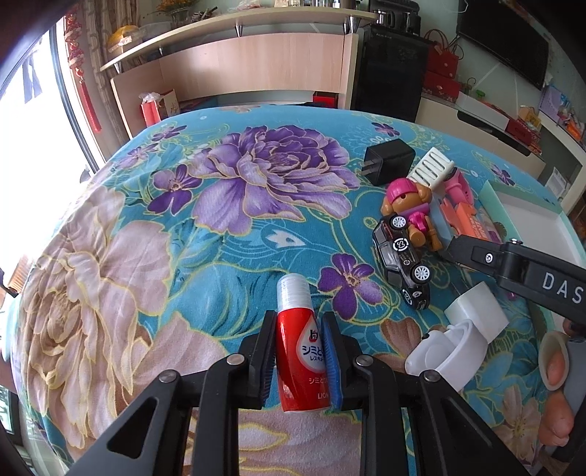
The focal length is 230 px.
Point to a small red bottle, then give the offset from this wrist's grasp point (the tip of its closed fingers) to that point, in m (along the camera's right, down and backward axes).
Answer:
[301, 361], offset (0.002, 0.010, 0.040)

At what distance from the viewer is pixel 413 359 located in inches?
4.56

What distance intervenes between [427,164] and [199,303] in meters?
0.242

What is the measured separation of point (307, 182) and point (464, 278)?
17.6 centimetres

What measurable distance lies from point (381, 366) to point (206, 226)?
16.9 cm

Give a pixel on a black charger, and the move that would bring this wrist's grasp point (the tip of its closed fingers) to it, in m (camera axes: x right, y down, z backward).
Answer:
(388, 161), offset (0.090, -0.129, -0.063)

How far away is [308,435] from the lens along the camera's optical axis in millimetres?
96

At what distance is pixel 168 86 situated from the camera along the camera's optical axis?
101.5 centimetres

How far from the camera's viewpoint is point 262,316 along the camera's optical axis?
0.137 metres

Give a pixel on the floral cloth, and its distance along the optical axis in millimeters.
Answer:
(154, 264), 157 millimeters

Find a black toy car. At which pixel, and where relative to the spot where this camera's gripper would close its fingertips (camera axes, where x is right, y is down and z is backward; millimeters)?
[401,262], offset (67, -32, -3)

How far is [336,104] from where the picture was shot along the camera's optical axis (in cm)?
112.8

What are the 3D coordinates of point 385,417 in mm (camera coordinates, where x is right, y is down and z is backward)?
(24, 44, -47)

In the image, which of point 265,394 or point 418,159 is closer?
point 265,394

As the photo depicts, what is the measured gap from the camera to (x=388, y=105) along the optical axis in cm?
93.8

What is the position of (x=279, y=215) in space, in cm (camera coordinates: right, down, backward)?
(-1.5, -3.6, -18.8)

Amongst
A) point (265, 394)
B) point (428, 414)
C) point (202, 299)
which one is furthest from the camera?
point (202, 299)

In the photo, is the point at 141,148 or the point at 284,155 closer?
the point at 284,155

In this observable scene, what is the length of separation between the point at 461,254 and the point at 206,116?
43.4cm

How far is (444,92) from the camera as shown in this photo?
0.885m

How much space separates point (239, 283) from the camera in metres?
0.151

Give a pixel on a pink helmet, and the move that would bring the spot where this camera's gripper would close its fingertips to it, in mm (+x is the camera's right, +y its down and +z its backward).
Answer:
(401, 187), offset (88, -95, -40)
